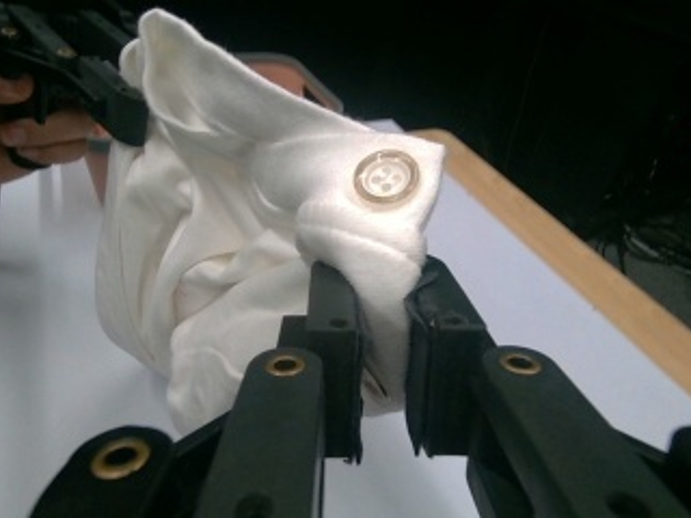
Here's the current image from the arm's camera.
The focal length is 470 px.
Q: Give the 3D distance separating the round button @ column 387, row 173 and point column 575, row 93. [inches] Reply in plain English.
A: A string stretched from the round button @ column 387, row 173 to point column 575, row 93 would measure 61.1 inches.
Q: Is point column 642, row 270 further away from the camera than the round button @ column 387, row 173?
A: yes
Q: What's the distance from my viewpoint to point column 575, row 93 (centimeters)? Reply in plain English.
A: The distance from the camera to point column 575, row 93 is 141.3 centimeters.
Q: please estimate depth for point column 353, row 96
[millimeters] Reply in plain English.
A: The estimated depth of point column 353, row 96 from the camera is 1329 millimeters.
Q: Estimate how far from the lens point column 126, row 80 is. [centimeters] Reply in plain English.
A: Along the camera's viewing axis, point column 126, row 80 is 20.1 centimeters out.
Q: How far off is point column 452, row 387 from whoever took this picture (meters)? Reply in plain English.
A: The camera sees point column 452, row 387 at a depth of 0.078 meters.
